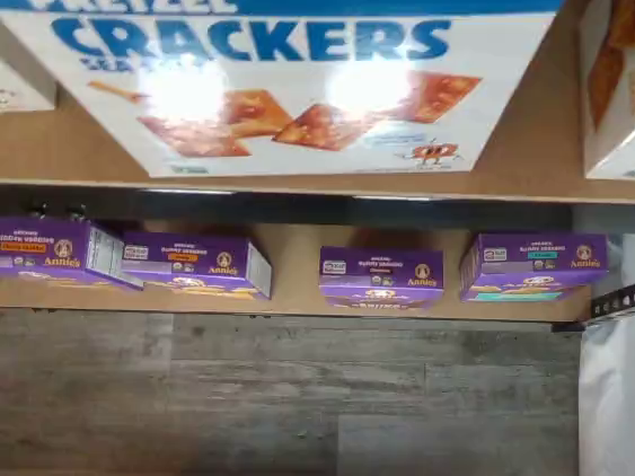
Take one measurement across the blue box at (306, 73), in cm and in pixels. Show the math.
Real span: about 14.0 cm
Opposite edges: (52, 73), (522, 73)
Apparent span = 522 - 52 = 470 px
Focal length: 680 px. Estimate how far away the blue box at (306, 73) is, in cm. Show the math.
Depth = focal length * real span / apparent span = 680 * 14.0 / 470 = 20.3 cm
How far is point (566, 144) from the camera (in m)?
0.303
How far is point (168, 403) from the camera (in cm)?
99.3
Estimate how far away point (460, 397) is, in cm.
98.9
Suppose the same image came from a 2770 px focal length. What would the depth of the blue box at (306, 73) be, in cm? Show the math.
Depth = focal length * real span / apparent span = 2770 * 14.0 / 470 = 82.5 cm
